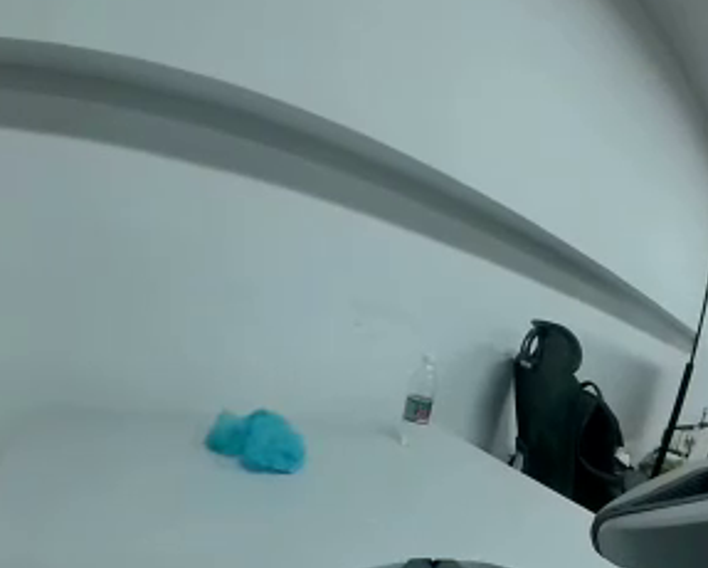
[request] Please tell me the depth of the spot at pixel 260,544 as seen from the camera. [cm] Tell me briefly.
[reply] The depth is 38.5 centimeters.
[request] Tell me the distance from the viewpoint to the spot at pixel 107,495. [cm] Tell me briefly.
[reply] 42.5 centimeters or so.
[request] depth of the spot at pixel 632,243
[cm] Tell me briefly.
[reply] I'd estimate 157.5 centimeters.
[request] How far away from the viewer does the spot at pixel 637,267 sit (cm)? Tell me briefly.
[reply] Somewhere near 160.7 centimeters.
